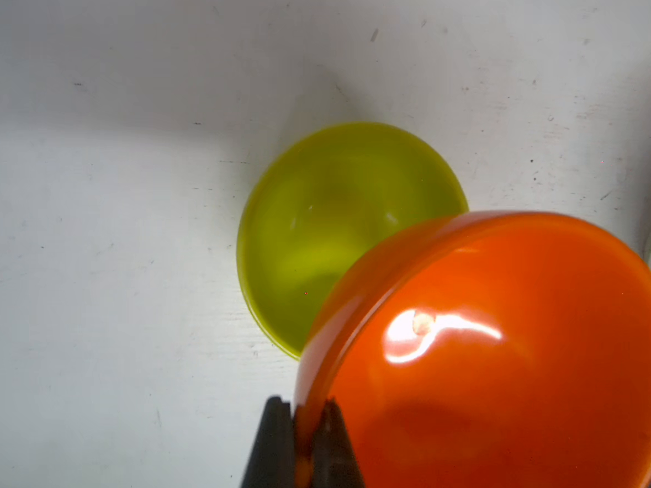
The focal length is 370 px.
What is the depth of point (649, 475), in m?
0.11
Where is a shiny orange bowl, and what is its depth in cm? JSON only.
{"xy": [490, 350], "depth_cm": 13.9}
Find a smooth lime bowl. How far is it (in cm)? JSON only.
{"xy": [361, 180], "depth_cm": 20.2}
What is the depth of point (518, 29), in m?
0.22
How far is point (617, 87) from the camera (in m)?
0.24
